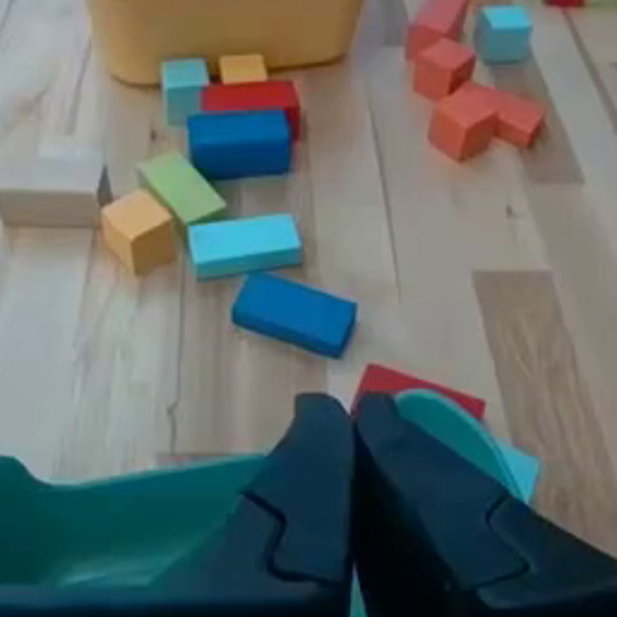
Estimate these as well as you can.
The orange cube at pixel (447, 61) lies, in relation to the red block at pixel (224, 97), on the right side of it in the image.
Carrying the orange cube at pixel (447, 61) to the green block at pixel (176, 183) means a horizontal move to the left in the frame.
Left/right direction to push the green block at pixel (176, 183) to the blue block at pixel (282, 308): right.
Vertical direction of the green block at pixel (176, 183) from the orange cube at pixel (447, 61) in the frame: down
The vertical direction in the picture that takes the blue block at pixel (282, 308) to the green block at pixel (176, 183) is up.
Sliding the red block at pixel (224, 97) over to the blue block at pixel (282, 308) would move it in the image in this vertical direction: down.
